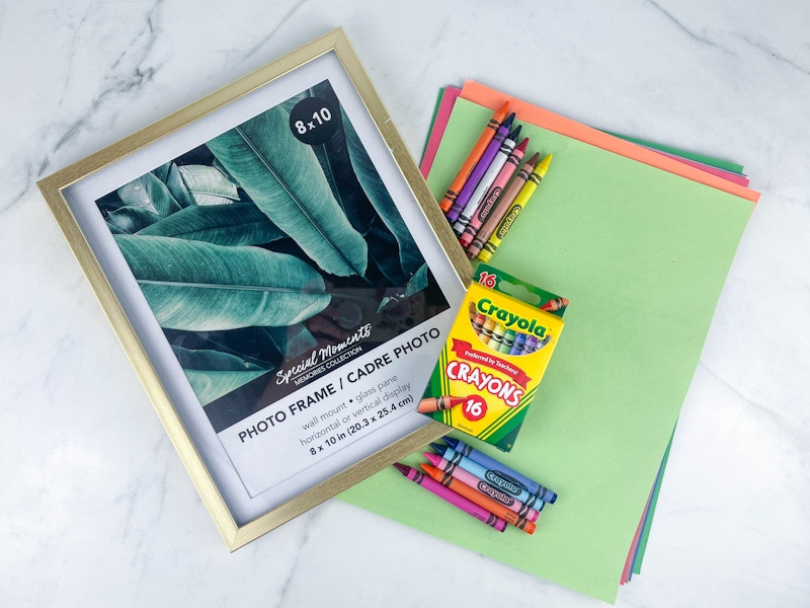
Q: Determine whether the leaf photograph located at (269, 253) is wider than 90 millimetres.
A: Yes.
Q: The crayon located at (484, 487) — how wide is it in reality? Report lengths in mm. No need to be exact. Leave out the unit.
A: 8
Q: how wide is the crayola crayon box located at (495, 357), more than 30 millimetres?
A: Yes.
